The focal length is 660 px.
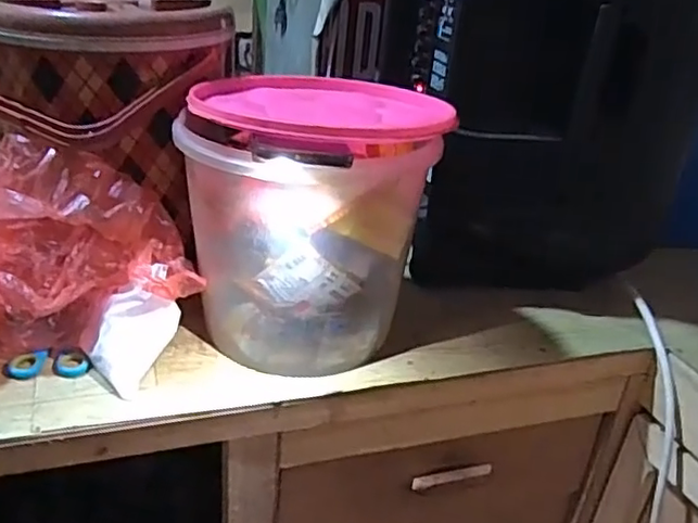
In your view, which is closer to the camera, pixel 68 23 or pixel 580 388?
pixel 68 23

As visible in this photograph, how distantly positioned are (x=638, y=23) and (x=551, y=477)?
56.1 centimetres

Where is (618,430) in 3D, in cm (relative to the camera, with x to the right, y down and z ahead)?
(32.9, 20.7, 82.9)

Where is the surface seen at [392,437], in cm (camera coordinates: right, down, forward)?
(4.6, 18.6, 70.4)

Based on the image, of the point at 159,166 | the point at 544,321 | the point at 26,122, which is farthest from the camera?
the point at 544,321

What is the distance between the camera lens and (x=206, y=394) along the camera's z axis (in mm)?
630

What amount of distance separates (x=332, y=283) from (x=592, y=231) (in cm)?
36.0

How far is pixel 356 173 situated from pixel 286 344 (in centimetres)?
19.2

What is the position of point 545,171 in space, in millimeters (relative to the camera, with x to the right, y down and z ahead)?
(223, -102, 767)

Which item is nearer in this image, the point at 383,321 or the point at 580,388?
the point at 383,321

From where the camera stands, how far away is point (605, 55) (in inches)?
27.60

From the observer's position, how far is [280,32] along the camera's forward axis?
1446 millimetres

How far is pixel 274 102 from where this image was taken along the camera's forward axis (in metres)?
0.667

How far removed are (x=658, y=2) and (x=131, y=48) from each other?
523mm

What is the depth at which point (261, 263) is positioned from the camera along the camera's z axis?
0.610 m

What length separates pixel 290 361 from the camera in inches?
26.31

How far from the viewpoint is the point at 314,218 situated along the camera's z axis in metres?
0.581

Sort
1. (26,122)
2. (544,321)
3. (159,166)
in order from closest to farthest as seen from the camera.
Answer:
(26,122) → (159,166) → (544,321)

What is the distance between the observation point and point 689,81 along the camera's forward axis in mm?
741

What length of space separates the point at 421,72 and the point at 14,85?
47.4 centimetres

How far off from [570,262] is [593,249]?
0.107 ft

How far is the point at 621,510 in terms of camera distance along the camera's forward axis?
2.783 feet
